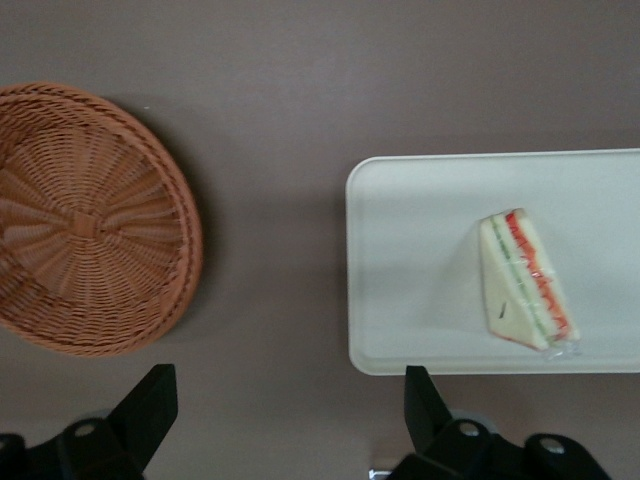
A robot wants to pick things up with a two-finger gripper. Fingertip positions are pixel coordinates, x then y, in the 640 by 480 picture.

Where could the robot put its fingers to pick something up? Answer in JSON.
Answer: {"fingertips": [[501, 344], [583, 321]]}

